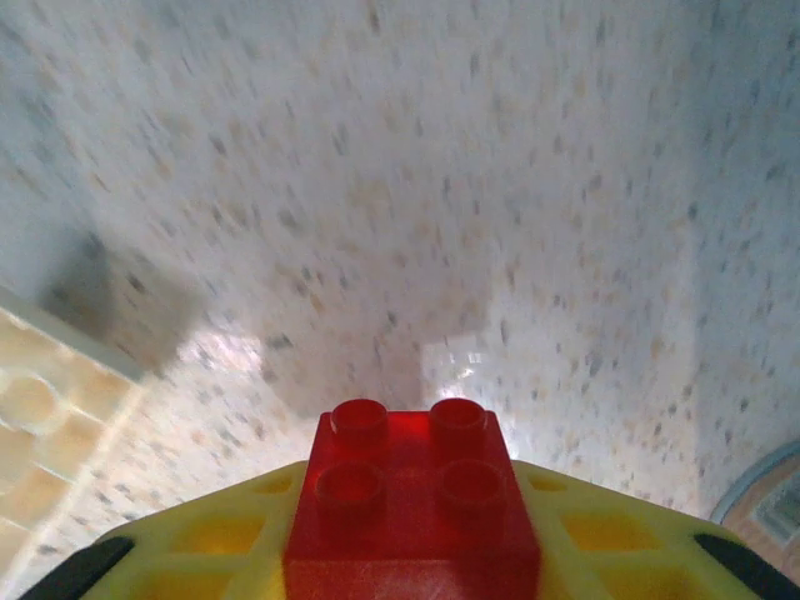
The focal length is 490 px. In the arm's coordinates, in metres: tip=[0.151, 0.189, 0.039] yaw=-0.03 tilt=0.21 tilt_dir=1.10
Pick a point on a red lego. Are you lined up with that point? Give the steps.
Red lego: at (413, 513)
Where the gripper would land: (396, 408)
Error right in the picture ≈ -0.001 m
Error up in the picture ≈ 0.012 m (measured in the arm's xy plane; from this camera angle, the point appears below the landing spot)
Picture right, in the arm's axes = (cos(yaw), sin(yaw)) = (cos(-0.03), sin(-0.03)) = (1.000, -0.030)
Picture up, in the arm's axes = (-sin(yaw), cos(yaw)) = (0.030, 1.000)
Move = error right × picture right + error up × picture up = -0.001 × (1.000, -0.030) + 0.012 × (0.030, 1.000) = (-0.001, 0.012) m
Goal = tip + move = (0.151, 0.189) + (-0.001, 0.012) = (0.150, 0.201) m
Length of the move = √((-0.001)² + 0.012²) = 0.012 m
Lined up (within 0.02 m)? 0.012 < 0.02, so yes
